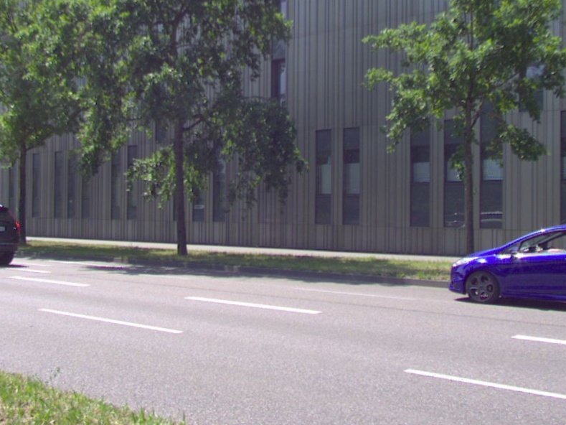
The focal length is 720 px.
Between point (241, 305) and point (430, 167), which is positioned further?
point (430, 167)

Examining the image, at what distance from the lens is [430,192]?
1000 inches

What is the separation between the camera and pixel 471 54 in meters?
15.9

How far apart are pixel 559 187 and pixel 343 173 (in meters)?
8.01

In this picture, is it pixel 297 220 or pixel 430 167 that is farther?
pixel 297 220

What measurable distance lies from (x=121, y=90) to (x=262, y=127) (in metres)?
4.42

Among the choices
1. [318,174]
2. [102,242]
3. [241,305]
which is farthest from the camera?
[102,242]

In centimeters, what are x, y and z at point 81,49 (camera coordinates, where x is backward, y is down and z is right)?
(-2028, -458, -584)

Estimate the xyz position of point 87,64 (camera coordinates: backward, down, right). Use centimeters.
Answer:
(-2318, -473, -645)

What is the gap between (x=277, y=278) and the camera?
1895cm

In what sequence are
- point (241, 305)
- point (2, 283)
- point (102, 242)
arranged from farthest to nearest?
1. point (102, 242)
2. point (2, 283)
3. point (241, 305)

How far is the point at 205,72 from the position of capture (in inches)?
882

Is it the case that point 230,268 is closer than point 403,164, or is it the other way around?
point 230,268

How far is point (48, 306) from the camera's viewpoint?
11.0 metres

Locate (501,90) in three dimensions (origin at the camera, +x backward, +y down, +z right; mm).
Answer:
(-18006, -2928, 5386)

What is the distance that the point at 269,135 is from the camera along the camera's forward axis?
21.0 m

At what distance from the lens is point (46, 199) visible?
40032 mm

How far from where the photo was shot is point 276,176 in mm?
23931

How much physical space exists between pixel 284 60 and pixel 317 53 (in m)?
1.64

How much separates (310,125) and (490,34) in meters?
13.4

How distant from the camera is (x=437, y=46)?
1686 cm

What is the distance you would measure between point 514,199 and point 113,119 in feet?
43.9

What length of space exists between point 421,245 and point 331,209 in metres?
4.07
